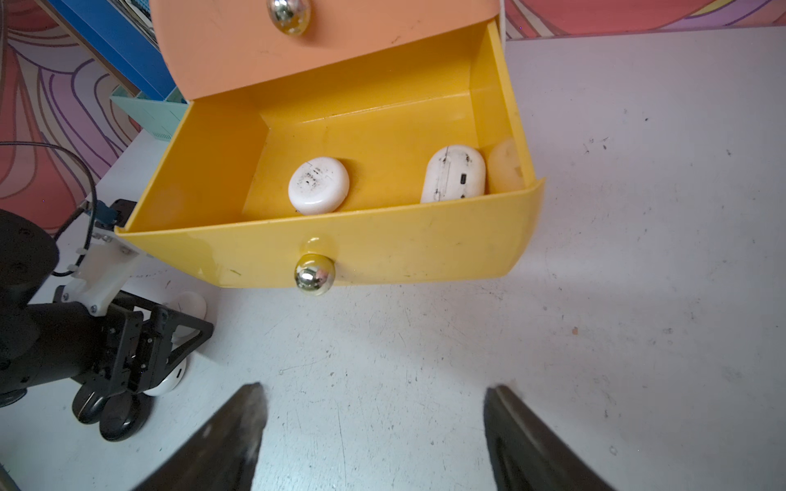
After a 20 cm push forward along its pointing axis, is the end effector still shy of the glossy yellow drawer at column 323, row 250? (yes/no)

no

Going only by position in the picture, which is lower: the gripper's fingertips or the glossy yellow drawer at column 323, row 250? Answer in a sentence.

The gripper's fingertips are lower in the picture.

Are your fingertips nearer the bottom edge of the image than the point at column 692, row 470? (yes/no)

No.

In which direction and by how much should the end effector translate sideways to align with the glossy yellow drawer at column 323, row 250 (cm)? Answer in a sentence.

Centering the tool tip on the glossy yellow drawer at column 323, row 250 calls for a sideways translation of 3.2 cm to the left.

